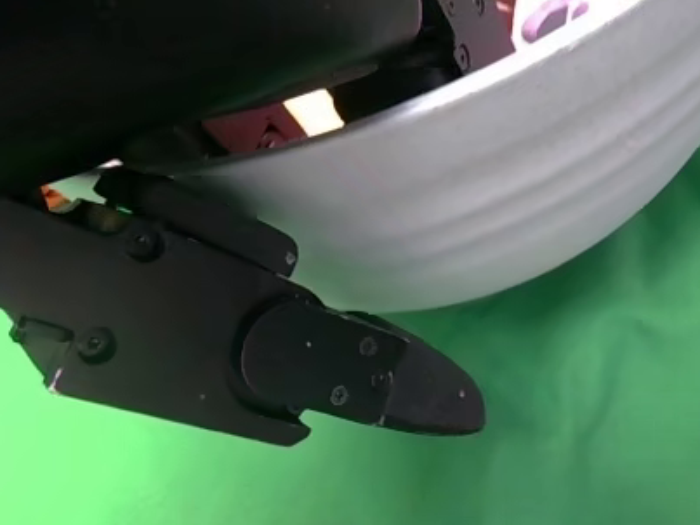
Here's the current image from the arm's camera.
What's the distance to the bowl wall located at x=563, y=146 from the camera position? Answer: It's about 0.110 m away.
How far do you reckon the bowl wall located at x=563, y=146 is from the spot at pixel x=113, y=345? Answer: ~0.076 m
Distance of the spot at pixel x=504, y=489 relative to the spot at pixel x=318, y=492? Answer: approx 0.047 m
